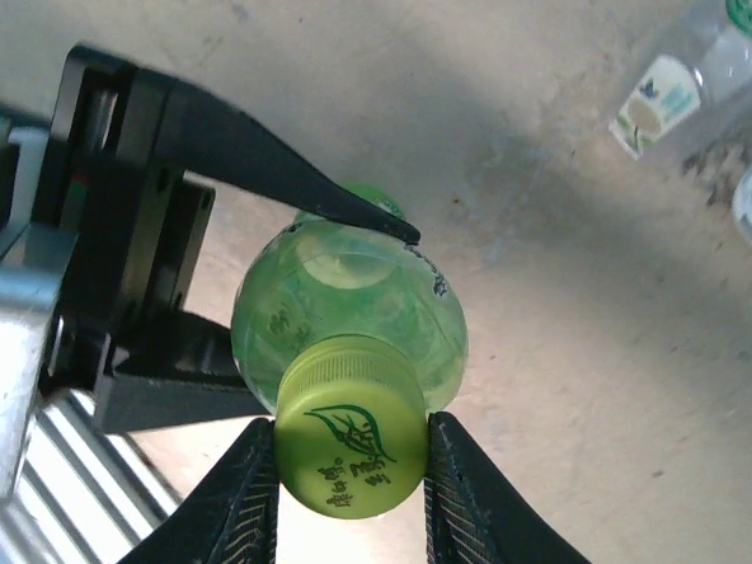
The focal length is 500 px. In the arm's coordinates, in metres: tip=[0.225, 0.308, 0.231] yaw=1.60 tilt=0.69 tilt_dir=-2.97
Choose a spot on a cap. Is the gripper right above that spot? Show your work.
Cap: at (349, 438)
Where the gripper would land: (353, 441)
Gap right in the picture: about 0.001 m
Gap up in the picture: about 0.002 m
Picture right, in the arm's axes = (cos(yaw), sin(yaw)) = (cos(1.60), sin(1.60)) = (-0.029, 1.000)
Picture up, in the arm's axes = (-sin(yaw), cos(yaw)) = (-1.000, -0.029)
Move = gap right * picture right + gap up * picture up = 0.001 * (-0.029, 1.000) + 0.002 * (-1.000, -0.029) = (-0.002, 0.001) m
Target = tip + move = (0.225, 0.308) + (-0.002, 0.001) = (0.223, 0.309) m
Distance to move = sqrt((-0.002)^2 + 0.001^2) = 0.002 m
Lined up (within 0.02 m)? 0.002 < 0.02, so yes
